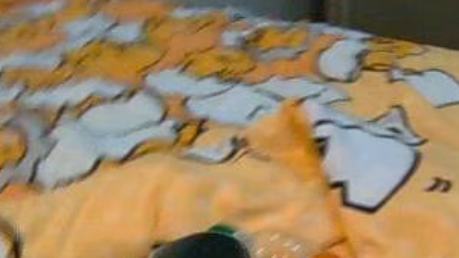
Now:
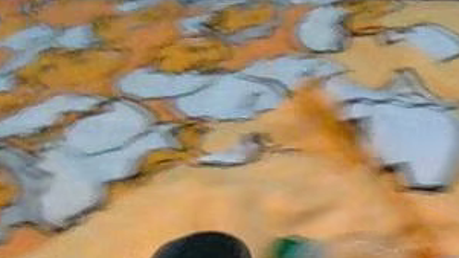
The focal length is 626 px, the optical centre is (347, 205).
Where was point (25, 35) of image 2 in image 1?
[84, 23]
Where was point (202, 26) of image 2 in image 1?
[238, 40]
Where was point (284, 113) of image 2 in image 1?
[268, 124]
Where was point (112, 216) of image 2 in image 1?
[89, 185]
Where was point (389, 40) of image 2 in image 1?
[391, 78]
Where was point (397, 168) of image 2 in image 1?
[339, 185]
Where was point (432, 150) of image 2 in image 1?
[375, 175]
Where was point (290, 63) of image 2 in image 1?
[300, 84]
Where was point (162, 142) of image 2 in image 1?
[161, 134]
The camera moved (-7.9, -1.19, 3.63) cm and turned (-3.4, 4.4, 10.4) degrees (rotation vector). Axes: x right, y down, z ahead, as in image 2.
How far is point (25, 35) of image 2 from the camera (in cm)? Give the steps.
In image 1: (84, 23)
Lens distortion: small
Corrected for the turn = (84, 23) rotated by (3.4, -4.4, -10.4) degrees = (-14, 33)
Disparity in x = -14 − 25 = -39 px
Pixels from centre = -14 − 347 = -361 px
Depth = (focal length × move right − pixels from centre × move ahead) / disparity = (626 × (-7.9) − (-361) × 3.63) / (-39) = (-4945.4 − (-1310.43)) / (-39) = -3634.97 / (-39) = 93.2 cm
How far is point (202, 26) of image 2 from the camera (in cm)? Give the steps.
In image 1: (238, 40)
Lens distortion: small
Corrected for the turn = (238, 40) rotated by (3.4, -4.4, -10.4) degrees = (153, 24)
Disparity in x = 153 − 202 = -49 px
Pixels from centre = 153 − 347 = -194 px
Depth = (focal length × move right − pixels from centre × move ahead) / disparity = (626 × (-7.9) − (-194) × 3.63) / (-49) = (-4945.4 − (-704.22)) / (-49) = -4241.18 / (-49) = 86.6 cm
